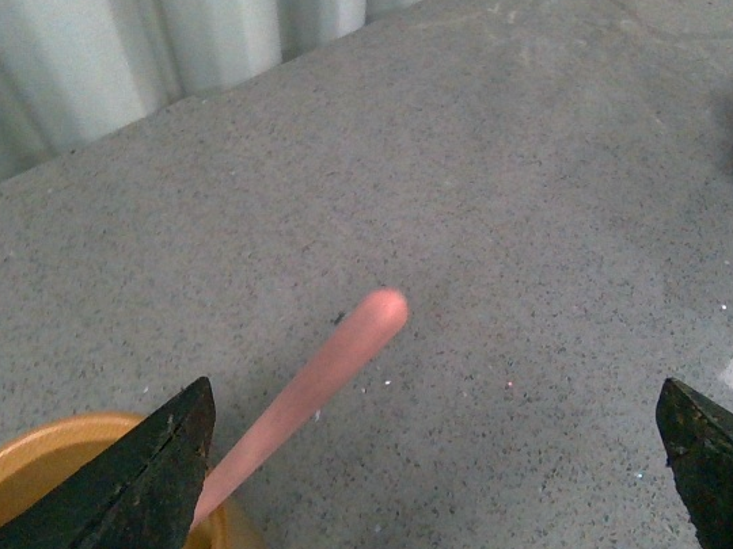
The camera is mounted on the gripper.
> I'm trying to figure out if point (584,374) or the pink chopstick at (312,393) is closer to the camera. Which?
Going with the pink chopstick at (312,393).
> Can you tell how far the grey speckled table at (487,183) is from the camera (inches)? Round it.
It's 16 in away.
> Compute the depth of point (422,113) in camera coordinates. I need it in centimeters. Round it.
Somewhere near 45 cm.
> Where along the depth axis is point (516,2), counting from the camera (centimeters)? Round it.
56 cm.
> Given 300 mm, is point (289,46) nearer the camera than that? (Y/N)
N
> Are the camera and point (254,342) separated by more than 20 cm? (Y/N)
Y
